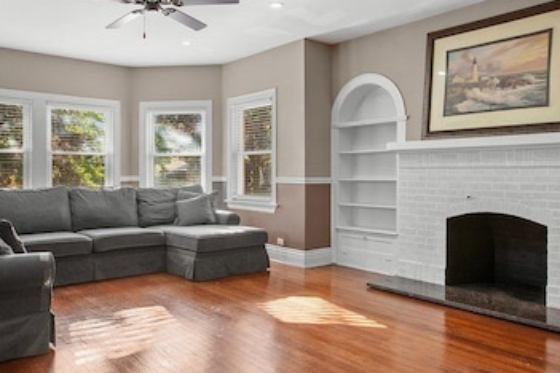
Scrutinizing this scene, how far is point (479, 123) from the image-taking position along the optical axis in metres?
4.77

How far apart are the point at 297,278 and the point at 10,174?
4.08m

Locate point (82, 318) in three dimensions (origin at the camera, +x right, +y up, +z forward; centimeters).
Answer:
(-160, -106, 387)

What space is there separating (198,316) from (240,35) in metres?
3.46

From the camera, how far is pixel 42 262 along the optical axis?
3.01 metres

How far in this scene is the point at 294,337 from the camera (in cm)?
349

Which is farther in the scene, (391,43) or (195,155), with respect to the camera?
(195,155)

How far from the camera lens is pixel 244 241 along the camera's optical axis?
5537 millimetres

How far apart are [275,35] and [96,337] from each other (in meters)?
4.02

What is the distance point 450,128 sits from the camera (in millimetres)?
5002

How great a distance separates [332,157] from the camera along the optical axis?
6.27 meters

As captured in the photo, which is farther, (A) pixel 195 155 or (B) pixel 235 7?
(A) pixel 195 155

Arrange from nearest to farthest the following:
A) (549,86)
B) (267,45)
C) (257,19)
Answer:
(549,86) → (257,19) → (267,45)

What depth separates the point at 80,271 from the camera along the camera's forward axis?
5007 millimetres

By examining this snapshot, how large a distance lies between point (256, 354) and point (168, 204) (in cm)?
353

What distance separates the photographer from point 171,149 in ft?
24.3

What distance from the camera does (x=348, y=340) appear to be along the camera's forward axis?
343cm

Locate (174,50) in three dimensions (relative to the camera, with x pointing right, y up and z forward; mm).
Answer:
(-1412, 1817, 6419)

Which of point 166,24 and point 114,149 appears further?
point 114,149

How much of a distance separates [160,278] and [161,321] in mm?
1573

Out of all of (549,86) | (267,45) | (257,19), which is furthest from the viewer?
(267,45)

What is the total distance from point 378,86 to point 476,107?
141 cm

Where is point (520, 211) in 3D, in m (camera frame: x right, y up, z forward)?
(2.12, -0.22, 4.38)
